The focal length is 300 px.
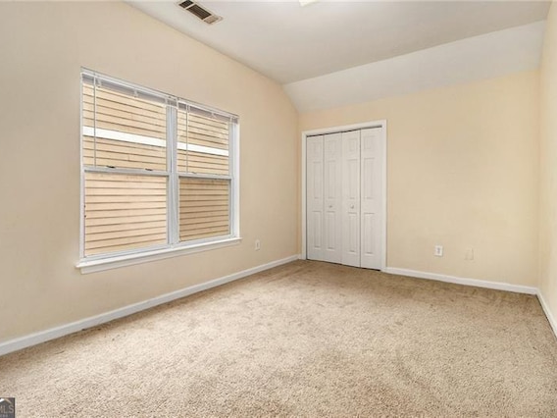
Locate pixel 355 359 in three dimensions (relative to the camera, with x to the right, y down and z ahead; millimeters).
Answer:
(495, 973, 1969)

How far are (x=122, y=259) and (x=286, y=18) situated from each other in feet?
8.68

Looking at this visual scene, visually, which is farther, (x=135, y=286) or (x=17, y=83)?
(x=135, y=286)

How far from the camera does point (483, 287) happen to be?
11.7 feet

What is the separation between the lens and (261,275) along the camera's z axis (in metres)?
4.04

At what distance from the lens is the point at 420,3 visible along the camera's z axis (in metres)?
2.62

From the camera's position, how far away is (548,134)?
2.81 metres

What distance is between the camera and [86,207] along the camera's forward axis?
243 cm

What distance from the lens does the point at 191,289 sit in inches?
128

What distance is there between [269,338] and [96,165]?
198 cm

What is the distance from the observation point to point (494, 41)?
321cm

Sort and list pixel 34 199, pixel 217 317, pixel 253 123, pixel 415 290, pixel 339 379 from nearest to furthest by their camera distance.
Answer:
pixel 339 379 → pixel 34 199 → pixel 217 317 → pixel 415 290 → pixel 253 123

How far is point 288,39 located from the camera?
3195 millimetres

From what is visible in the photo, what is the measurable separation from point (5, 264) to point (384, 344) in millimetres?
2665

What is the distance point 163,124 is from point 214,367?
2.28 meters

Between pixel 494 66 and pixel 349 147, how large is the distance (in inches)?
73.0

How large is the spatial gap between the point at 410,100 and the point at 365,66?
75cm

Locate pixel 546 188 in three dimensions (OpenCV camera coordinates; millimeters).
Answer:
(2464, -185, 2868)

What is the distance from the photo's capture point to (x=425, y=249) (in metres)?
3.98

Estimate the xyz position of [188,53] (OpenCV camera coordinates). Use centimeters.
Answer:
(-94, -163, 313)

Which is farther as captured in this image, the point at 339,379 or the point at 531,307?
the point at 531,307

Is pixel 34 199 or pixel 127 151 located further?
pixel 127 151

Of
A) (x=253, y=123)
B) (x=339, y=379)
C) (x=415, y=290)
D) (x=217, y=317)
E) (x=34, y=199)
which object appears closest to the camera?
(x=339, y=379)
